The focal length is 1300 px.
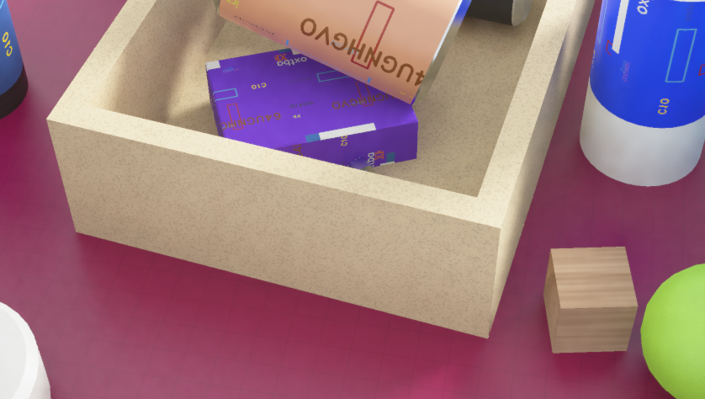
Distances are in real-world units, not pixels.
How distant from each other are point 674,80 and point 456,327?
146mm

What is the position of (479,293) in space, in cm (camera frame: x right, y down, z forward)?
(5.4, 4.0, 54.9)

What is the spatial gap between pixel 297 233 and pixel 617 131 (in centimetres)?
16.3

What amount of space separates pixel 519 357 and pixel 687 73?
14.6cm

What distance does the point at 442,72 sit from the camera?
0.679 metres

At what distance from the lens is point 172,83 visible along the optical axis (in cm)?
65.3

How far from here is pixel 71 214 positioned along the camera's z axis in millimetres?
603

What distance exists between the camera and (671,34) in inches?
21.92

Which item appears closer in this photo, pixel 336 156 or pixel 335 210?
pixel 335 210

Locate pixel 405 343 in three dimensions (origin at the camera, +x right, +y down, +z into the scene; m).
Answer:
(0.023, 0.063, 0.569)

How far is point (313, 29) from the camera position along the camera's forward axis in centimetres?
59.3

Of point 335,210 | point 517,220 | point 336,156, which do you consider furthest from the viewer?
point 336,156

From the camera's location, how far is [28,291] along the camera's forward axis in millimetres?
590

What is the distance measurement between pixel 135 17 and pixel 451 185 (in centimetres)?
16.9

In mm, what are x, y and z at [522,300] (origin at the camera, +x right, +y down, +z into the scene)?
(76, 45, 584)

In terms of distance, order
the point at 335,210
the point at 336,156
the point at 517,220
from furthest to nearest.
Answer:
the point at 336,156
the point at 517,220
the point at 335,210

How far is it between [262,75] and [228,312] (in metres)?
0.126

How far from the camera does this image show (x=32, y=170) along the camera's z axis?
0.640 metres

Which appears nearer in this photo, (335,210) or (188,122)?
(335,210)

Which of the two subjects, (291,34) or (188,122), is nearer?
(291,34)

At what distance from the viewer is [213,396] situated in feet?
1.810

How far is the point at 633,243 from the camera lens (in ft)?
1.985

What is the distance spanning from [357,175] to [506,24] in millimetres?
206
